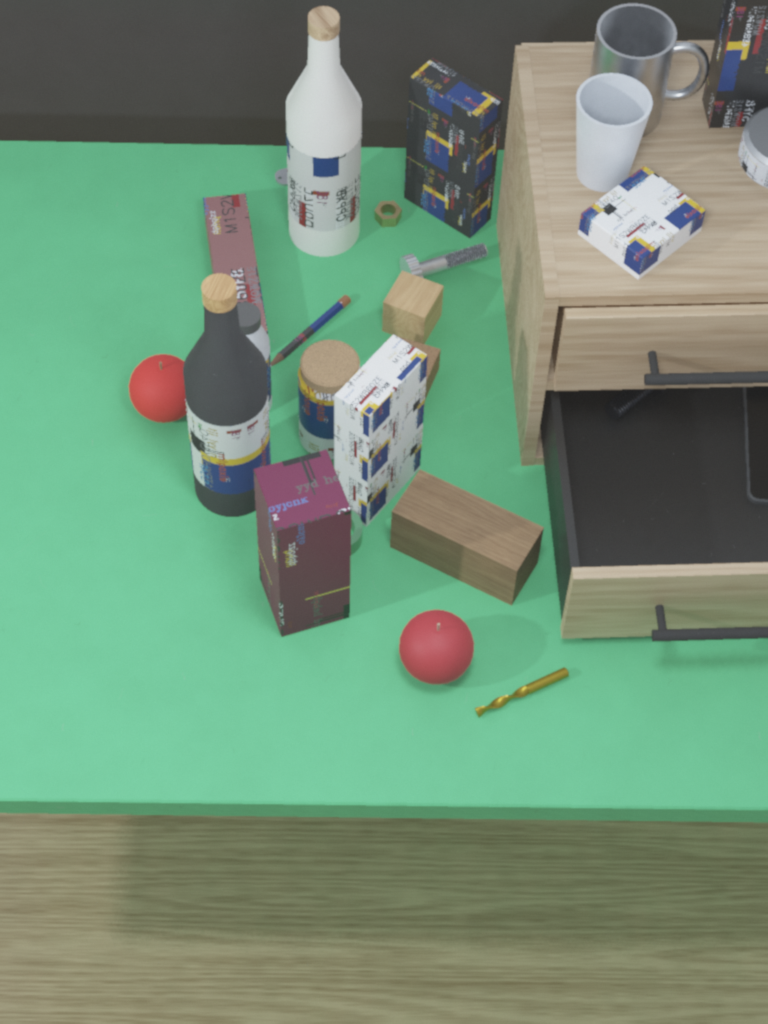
**Question:** Is the gap between the camera and the bolt at (442,260) smaller than 4 metres? Return a boolean.
**Answer:** true

**Question:** Find which of the box at (380,427) and the nut at (388,209) lies farther from the camera.
**Answer:** the nut

**Question:** If I'm looking through this camera, how far away is the block at (412,307)?
**Answer:** ~2.00 metres

**Question:** How far off is pixel (239,486) from whoever took this picture?
**Answer:** ~1.86 metres

**Question:** What's the z-distance of pixel (529,178) from the camera?
**Answer:** ~1.82 metres

**Question:** How far back from the lens is pixel (78,897)?
**Answer:** ~2.52 metres

**Question:** Tell me if pixel (310,423) is nearer to the camera than 4.6 metres. Return a boolean.
**Answer:** true

